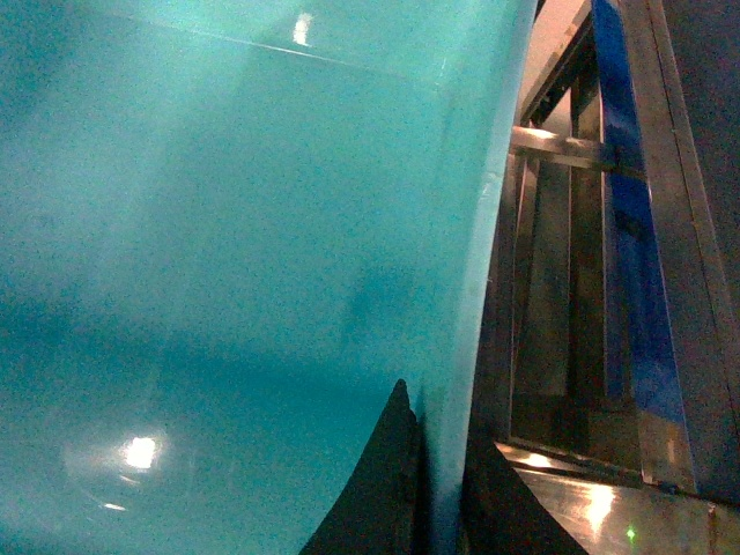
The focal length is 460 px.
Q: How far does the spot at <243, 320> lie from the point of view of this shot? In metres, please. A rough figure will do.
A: 0.18 m
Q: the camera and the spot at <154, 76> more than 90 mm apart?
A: yes
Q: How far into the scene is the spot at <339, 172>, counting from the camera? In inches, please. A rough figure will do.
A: 8 in
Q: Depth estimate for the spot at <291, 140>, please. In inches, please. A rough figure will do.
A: 8 in
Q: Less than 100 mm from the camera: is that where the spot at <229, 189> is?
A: no
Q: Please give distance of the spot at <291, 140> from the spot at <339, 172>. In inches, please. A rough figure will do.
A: 1 in
